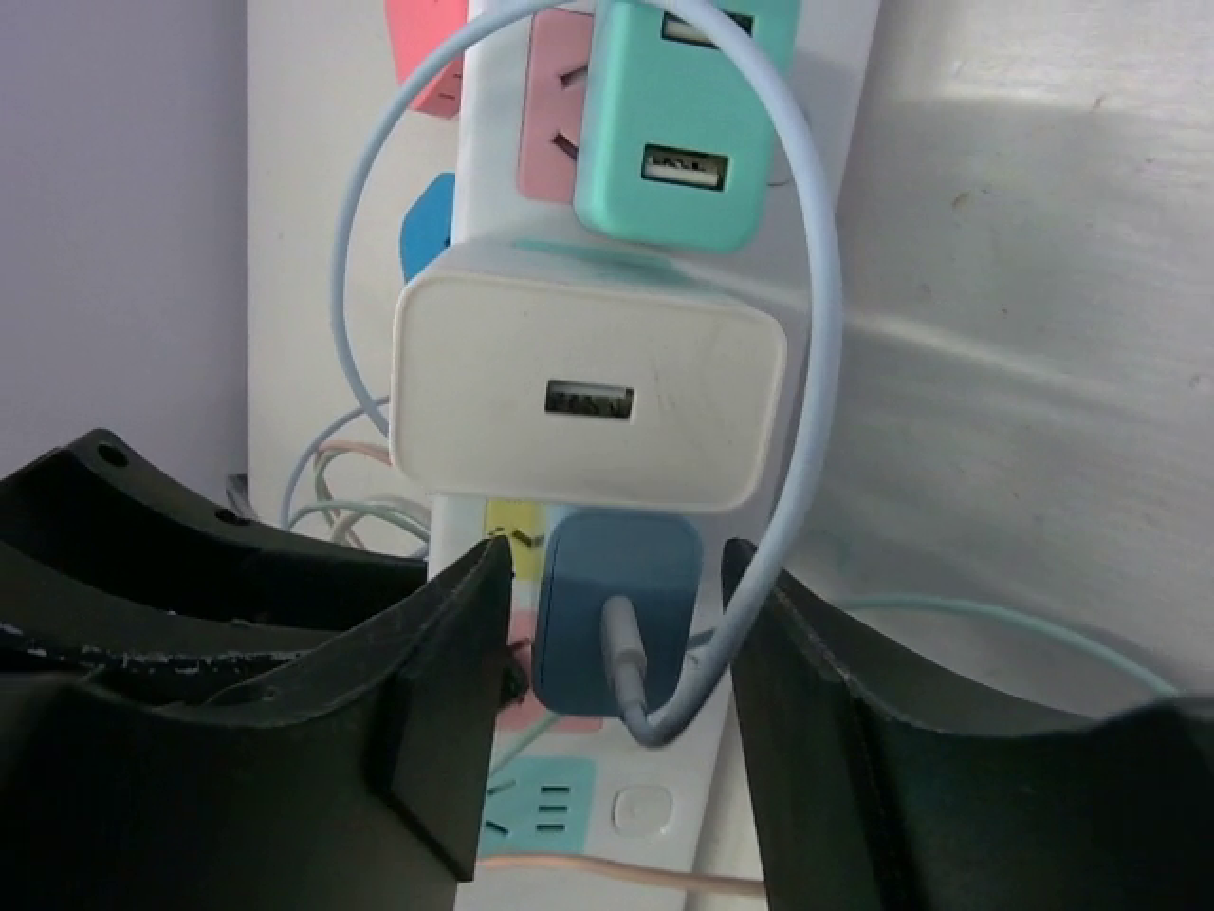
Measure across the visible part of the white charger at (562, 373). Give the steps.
Real size ≈ 5.6 cm
Edge pixels: (394, 360), (778, 391)
Apparent size = √((778 - 394)² + (391 - 360)²) = 385 px
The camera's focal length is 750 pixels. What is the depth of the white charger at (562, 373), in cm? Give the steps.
Depth = focal length × real size / apparent size = 750 × 5.6 / 385 = 10.9 cm
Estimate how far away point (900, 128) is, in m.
0.155
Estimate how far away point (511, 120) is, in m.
0.129
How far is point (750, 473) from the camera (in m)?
0.115
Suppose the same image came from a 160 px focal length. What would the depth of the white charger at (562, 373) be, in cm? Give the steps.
Depth = focal length × real size / apparent size = 160 × 5.6 / 385 = 2.3 cm
